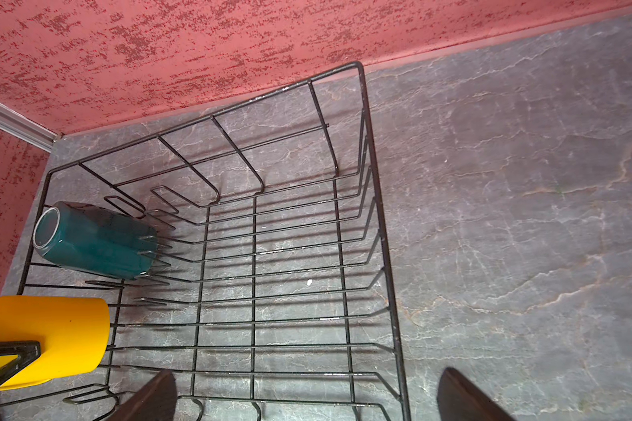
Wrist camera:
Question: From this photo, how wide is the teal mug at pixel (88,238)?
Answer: approximately 7.4 cm

